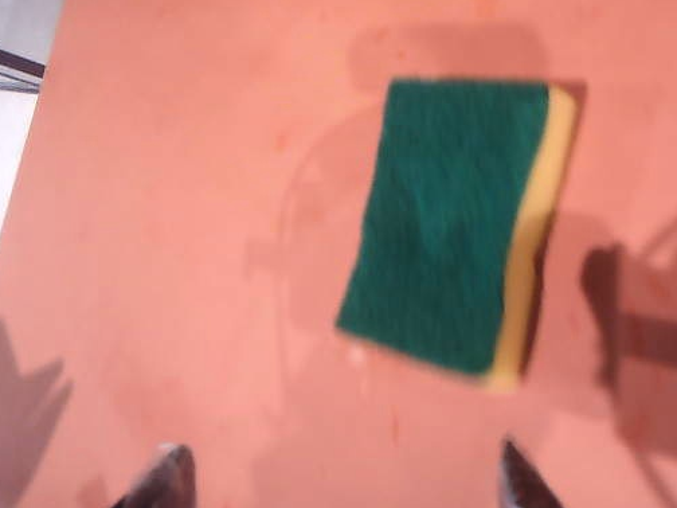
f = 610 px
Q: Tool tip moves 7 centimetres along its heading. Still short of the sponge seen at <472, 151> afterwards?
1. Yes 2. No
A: 1
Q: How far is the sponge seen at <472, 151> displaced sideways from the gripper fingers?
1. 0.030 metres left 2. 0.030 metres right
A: 2
